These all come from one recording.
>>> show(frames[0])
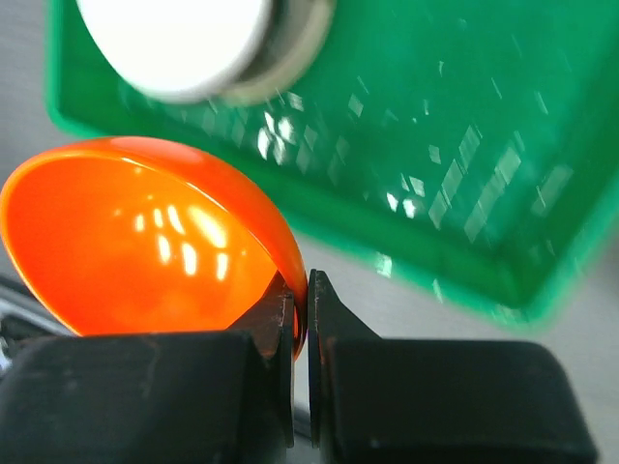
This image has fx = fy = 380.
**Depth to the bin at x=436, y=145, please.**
That's 0.261 m.

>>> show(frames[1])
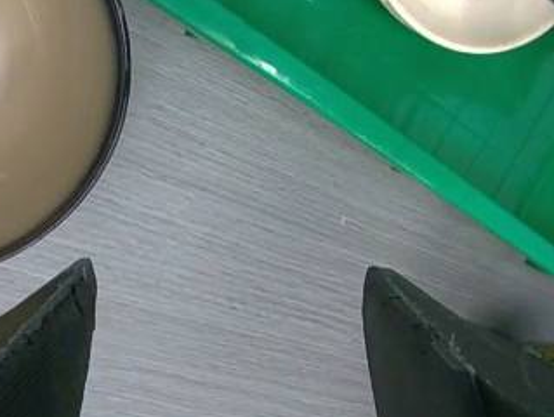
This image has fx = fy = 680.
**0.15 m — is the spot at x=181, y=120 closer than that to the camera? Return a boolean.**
False

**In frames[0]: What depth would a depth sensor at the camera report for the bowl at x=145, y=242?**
About 0.163 m.

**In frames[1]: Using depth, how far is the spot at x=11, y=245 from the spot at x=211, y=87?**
approx 0.117 m

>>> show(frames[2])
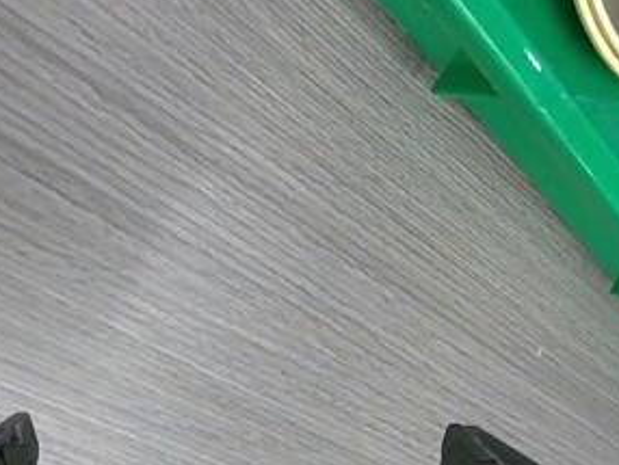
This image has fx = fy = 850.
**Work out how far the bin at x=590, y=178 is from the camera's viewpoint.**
That's 0.253 m.

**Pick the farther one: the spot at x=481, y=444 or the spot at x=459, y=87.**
Farther: the spot at x=459, y=87

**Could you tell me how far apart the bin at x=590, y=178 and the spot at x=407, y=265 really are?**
That's roughly 0.074 m.

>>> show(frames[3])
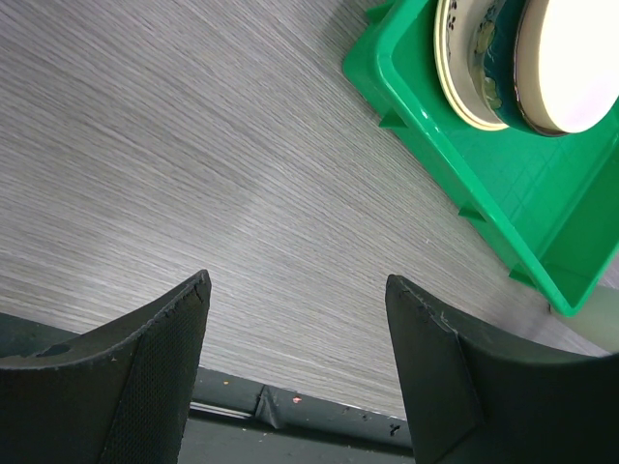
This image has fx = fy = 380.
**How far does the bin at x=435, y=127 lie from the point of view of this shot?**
Depth: 0.236 m.

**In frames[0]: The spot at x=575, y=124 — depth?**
Depth: 0.231 m.

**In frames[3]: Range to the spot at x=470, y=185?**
The depth is 0.265 m.

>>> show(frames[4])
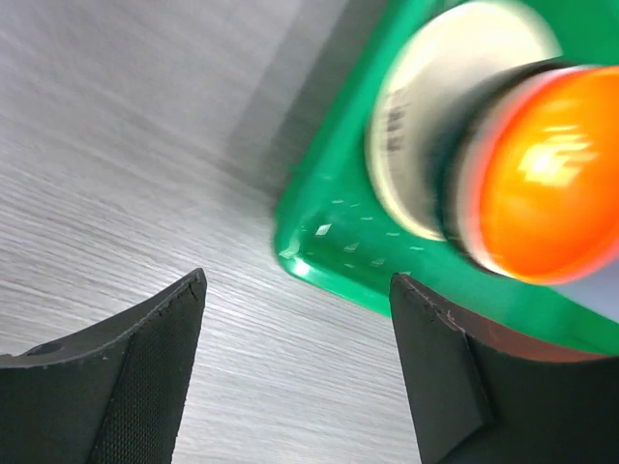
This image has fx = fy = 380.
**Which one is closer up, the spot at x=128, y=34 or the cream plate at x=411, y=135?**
The closer one is the spot at x=128, y=34.

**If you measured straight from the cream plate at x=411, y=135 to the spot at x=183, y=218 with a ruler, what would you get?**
About 0.149 m apart.

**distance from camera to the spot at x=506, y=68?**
The spot at x=506, y=68 sits about 0.268 m away.

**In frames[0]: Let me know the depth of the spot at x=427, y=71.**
It's roughly 0.248 m from the lens.

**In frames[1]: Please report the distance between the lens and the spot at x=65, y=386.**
Close to 0.121 m.

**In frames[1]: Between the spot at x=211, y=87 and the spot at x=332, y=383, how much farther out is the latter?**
by 0.085 m

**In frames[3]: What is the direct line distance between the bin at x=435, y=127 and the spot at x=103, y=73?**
Roughly 0.192 m.

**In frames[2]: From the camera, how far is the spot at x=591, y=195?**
0.261 m from the camera.

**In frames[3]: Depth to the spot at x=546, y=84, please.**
0.228 m or so.

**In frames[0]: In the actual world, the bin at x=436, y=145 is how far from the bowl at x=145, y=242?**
Roughly 0.197 m.

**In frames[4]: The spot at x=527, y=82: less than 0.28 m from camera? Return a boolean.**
True

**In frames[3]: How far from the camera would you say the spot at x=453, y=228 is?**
0.362 m.

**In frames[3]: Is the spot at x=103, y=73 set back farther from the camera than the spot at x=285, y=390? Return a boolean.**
False

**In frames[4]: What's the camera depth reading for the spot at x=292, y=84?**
That's 0.229 m.

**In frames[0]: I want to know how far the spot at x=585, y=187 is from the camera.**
It's 0.207 m away.

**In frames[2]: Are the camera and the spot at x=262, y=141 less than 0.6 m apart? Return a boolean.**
True

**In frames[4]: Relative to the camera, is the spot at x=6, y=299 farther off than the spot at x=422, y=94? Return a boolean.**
False

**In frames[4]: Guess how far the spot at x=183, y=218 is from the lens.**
Roughly 0.225 m.

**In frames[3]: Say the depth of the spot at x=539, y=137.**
Roughly 0.381 m.

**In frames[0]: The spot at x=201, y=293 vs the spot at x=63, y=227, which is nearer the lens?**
Should be the spot at x=63, y=227.

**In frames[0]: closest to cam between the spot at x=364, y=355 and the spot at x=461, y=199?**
Pretty sure it's the spot at x=364, y=355.

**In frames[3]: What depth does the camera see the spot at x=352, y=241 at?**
Depth: 0.310 m.

